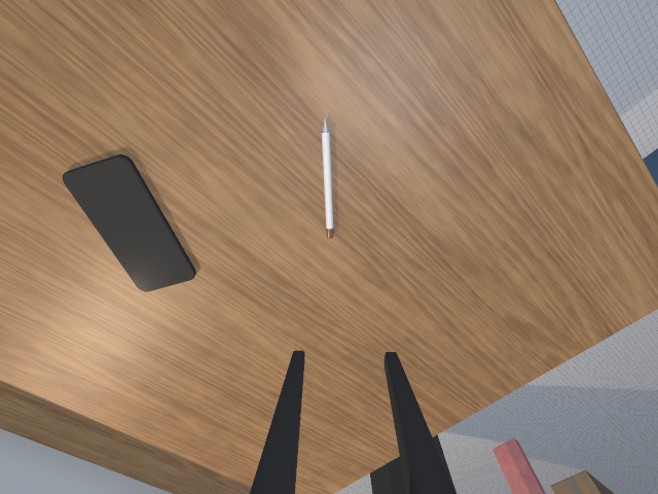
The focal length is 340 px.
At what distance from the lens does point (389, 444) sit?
0.622 m

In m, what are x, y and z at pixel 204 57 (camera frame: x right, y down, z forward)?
(-0.115, -0.174, 0.313)

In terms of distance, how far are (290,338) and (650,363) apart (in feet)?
7.839

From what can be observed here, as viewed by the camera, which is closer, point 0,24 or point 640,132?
point 0,24

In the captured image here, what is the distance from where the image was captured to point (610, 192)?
0.395 meters

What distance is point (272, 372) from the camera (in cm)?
51.9

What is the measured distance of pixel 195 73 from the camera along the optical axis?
12.58 inches

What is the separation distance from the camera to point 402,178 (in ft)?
1.237

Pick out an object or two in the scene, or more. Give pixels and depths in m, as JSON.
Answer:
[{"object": "phone", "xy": [130, 222], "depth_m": 0.382}, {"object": "pen", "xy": [327, 180], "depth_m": 0.366}]

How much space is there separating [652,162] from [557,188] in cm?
133.0

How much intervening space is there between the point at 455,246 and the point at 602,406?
244.1 centimetres

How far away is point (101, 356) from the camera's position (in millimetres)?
491

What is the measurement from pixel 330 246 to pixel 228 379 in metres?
0.278

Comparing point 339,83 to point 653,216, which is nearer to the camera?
point 339,83

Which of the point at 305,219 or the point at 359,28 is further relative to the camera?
the point at 305,219

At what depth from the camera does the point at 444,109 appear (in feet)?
1.127

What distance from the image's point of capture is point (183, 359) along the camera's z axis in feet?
1.639

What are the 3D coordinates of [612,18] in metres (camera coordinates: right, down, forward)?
(0.906, -0.732, 1.090)
